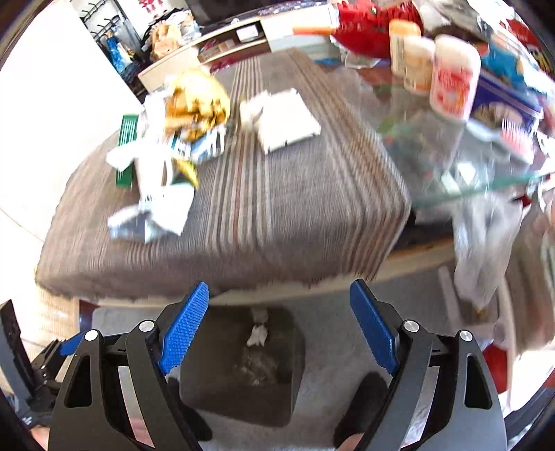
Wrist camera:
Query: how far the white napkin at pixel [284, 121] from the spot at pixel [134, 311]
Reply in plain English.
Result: Straight-line distance, the white napkin at pixel [284, 121] to the spot at pixel [134, 311]: 31.5 inches.
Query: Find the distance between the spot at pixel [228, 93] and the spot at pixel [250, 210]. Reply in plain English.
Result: The distance separating the spot at pixel [228, 93] and the spot at pixel [250, 210] is roughly 11.3 inches.
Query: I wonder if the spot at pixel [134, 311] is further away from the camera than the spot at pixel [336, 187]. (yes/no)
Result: Yes
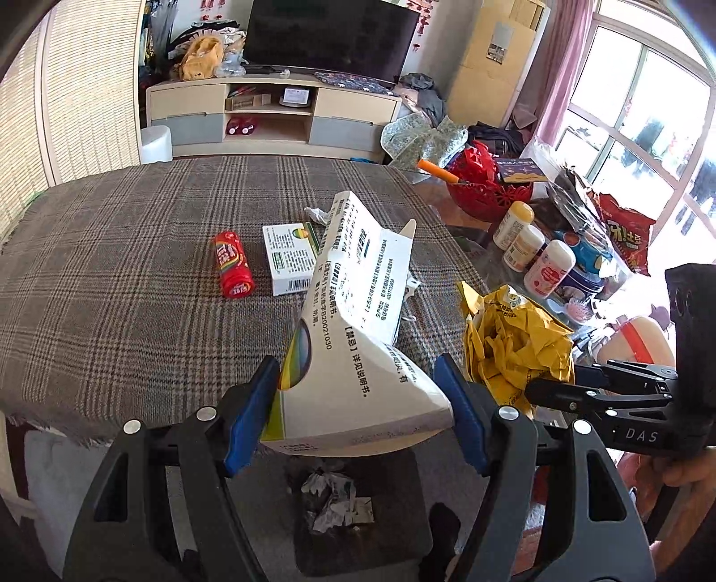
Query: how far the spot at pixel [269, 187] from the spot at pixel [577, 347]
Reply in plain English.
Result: Straight-line distance, the spot at pixel [269, 187] to the spot at pixel [577, 347]: 25.4 inches.
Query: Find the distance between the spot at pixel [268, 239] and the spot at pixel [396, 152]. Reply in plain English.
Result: The distance separating the spot at pixel [268, 239] and the spot at pixel [396, 152] is roughly 57.2 inches.
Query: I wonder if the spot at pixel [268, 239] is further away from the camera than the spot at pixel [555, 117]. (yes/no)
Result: No
